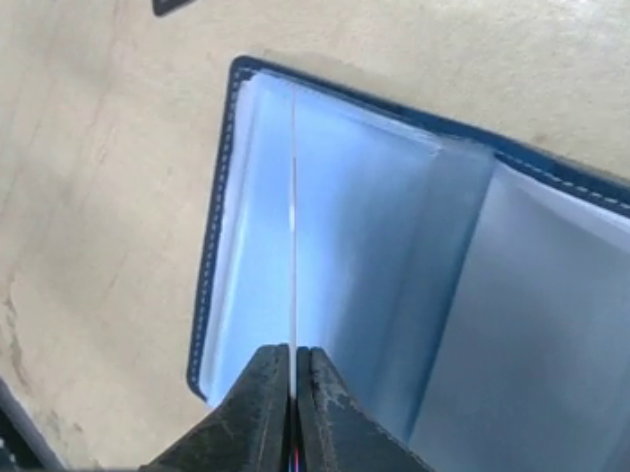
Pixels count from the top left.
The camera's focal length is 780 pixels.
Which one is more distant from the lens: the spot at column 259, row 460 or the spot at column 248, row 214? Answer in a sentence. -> Comparing the spot at column 259, row 460 with the spot at column 248, row 214, the object at greater depth is the spot at column 248, row 214.
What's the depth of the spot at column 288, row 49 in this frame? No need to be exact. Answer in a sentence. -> The camera sees the spot at column 288, row 49 at a depth of 20 centimeters.
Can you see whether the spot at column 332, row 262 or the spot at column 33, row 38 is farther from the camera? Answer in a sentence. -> Of the spot at column 332, row 262 and the spot at column 33, row 38, the one farther from the camera is the spot at column 33, row 38.
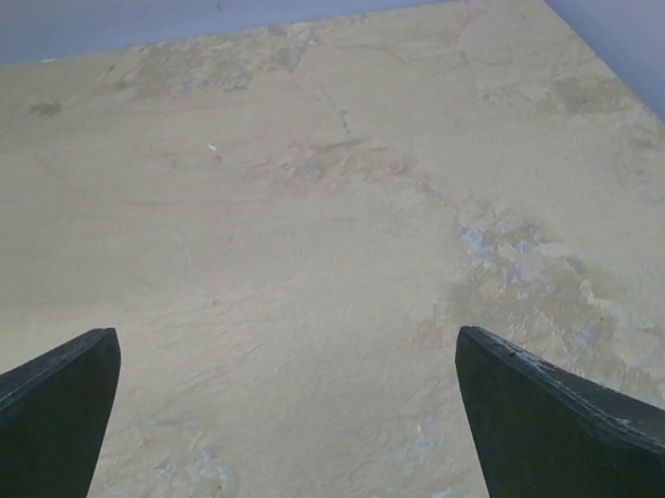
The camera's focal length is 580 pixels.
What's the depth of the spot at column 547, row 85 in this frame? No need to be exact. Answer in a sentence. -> The camera sees the spot at column 547, row 85 at a depth of 41 centimeters.
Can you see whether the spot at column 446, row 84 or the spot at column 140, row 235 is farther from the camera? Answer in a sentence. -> Of the spot at column 446, row 84 and the spot at column 140, row 235, the one farther from the camera is the spot at column 446, row 84.
